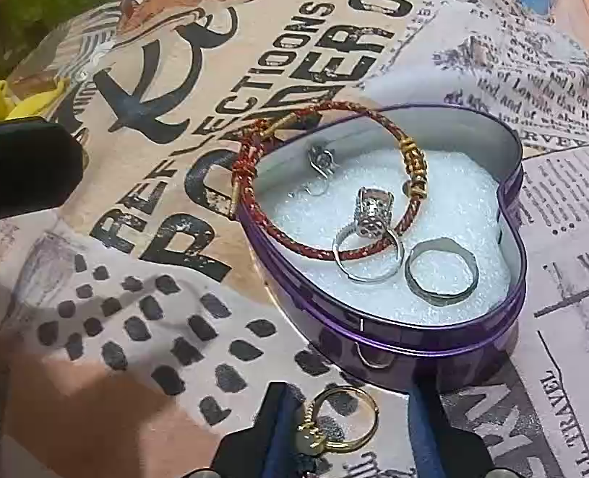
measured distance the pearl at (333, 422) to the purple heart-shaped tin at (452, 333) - 4 centimetres
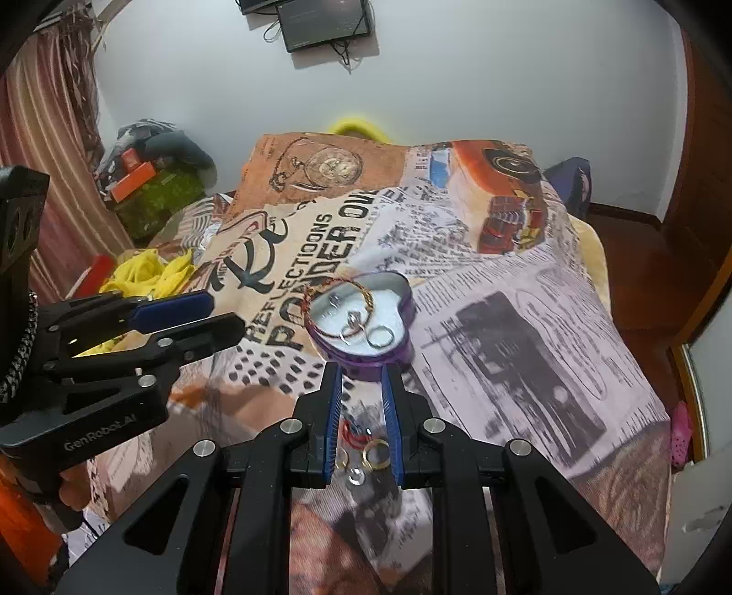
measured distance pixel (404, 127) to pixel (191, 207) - 106 centimetres
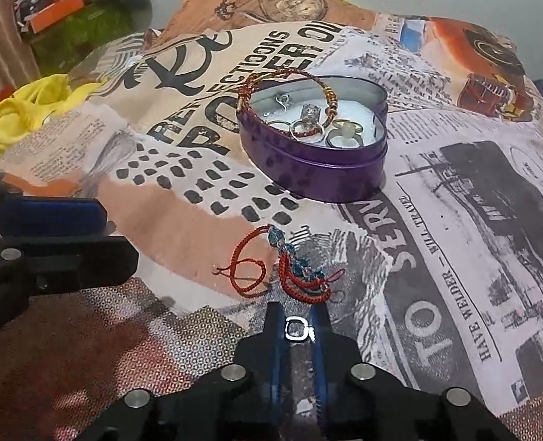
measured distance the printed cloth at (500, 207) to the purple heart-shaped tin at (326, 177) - 11 centimetres
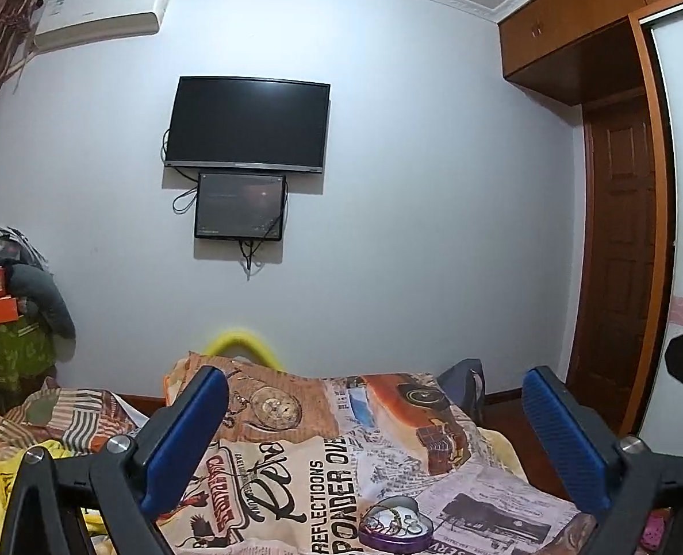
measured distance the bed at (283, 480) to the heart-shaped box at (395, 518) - 19 centimetres
